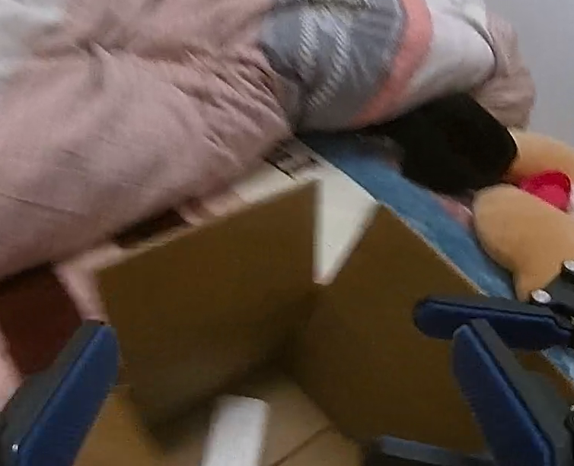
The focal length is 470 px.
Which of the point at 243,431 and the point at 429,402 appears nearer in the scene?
the point at 429,402

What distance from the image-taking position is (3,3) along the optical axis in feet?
1.184

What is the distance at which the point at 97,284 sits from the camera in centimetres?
17.7

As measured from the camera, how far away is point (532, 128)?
1761 mm

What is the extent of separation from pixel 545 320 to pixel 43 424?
15.6 centimetres

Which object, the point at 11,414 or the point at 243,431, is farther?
the point at 243,431

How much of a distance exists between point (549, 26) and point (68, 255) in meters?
1.888

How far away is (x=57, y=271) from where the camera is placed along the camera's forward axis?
36.0 cm

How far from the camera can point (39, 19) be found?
397 mm

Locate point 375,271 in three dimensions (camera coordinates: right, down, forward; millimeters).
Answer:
(48, 22, 253)

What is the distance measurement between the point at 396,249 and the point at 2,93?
0.342 meters

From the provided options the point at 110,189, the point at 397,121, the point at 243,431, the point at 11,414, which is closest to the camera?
the point at 11,414

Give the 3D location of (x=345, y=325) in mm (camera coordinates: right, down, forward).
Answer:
(36, 57, 281)

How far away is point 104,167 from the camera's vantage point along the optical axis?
0.359 metres

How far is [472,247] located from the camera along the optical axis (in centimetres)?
51.6

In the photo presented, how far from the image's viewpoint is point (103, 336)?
0.357 ft

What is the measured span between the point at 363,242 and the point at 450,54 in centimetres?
41.4

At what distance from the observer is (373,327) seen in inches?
10.43

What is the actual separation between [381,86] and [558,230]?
0.268m

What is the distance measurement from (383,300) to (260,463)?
14.7 centimetres

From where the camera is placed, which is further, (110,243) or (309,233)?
(110,243)

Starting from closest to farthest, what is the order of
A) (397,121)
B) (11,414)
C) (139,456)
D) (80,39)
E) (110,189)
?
(11,414) < (139,456) < (110,189) < (80,39) < (397,121)

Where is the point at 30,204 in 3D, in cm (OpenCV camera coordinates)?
(-19.5, -1.9, 31.8)
